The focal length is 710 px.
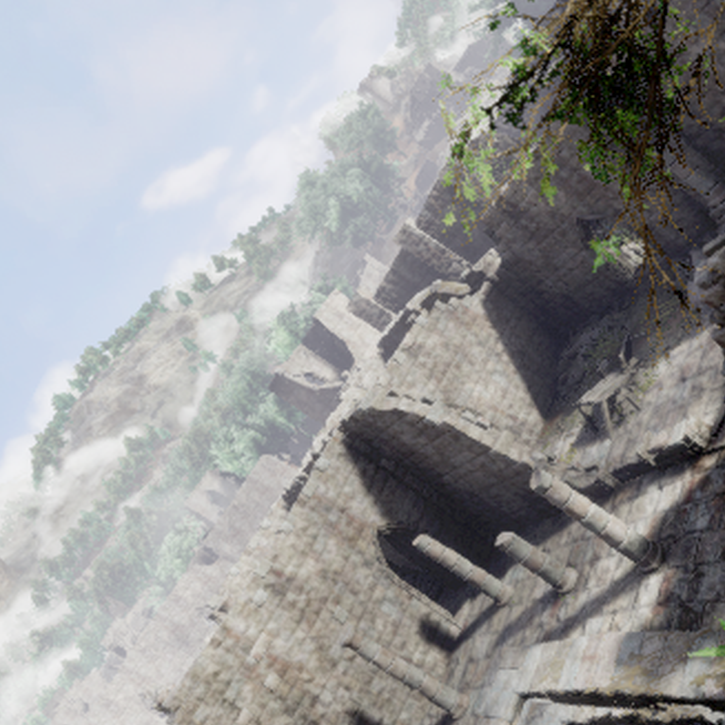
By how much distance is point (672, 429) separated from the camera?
17.0m

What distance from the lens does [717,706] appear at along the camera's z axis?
37.8 ft

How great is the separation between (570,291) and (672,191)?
6.30 meters

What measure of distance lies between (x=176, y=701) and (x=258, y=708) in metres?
2.34

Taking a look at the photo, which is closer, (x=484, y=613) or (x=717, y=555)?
(x=717, y=555)

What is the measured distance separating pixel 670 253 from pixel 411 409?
36.0 ft

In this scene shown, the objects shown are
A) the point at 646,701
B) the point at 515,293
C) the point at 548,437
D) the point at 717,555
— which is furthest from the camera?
the point at 515,293

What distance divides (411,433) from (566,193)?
10.1 m

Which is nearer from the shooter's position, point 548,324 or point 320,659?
point 320,659

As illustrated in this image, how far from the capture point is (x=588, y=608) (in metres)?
16.8

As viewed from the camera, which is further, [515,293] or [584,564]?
[515,293]

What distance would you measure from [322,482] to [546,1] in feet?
166

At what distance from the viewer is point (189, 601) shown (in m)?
66.8

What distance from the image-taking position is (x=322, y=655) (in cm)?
2183

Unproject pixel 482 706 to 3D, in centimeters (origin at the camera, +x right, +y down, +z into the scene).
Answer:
(324, 924, 1873)

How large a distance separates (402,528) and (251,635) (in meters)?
6.03

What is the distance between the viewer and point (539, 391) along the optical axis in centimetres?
2840

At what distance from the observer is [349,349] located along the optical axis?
46.4m

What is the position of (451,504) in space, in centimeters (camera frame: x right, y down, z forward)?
(317, 502, 2477)

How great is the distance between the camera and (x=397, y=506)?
24504 mm

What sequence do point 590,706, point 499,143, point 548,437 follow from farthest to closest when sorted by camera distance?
point 499,143
point 548,437
point 590,706

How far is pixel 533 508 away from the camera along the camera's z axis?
2219cm

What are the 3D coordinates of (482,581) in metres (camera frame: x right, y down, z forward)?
(3.64, 6.64, 21.10)
